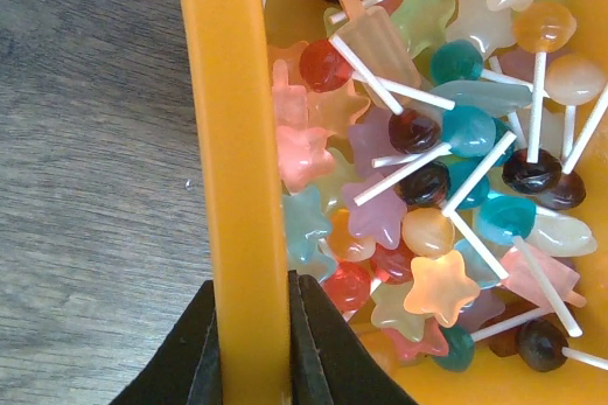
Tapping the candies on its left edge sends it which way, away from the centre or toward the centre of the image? away from the centre
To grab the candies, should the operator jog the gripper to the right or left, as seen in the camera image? right
